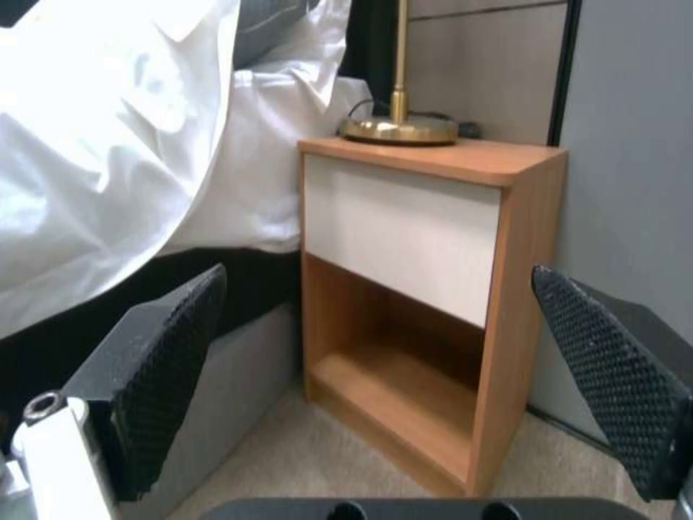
1. Estimate the camera's range to the wooden nightstand located at (433,289). Answer in a sentence.
The z-distance from the camera to the wooden nightstand located at (433,289) is 52.9 cm.
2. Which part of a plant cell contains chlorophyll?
The chloroplasts
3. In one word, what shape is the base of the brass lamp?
Round
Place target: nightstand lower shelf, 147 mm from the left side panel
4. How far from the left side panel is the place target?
147 mm
5. dist the surface at (665,241) to the wooden nightstand located at (433,289)? Answer in a sentence.
The surface at (665,241) and the wooden nightstand located at (433,289) are 42.6 cm apart.
6. I'm wondering how far the surface at (346,40) is from the surface at (501,284). Answer in a sentence.
The distance of the surface at (501,284) from the surface at (346,40) is about 54.5 cm.
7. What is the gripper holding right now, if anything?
Nothing, it's empty
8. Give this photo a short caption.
Robot gripper facing a bedside nightstand
9. How far does the surface at (232,203) lie from the point of view of this shot? Answer in a sentence.
The surface at (232,203) appears at a camera distance of 57.2 cm.
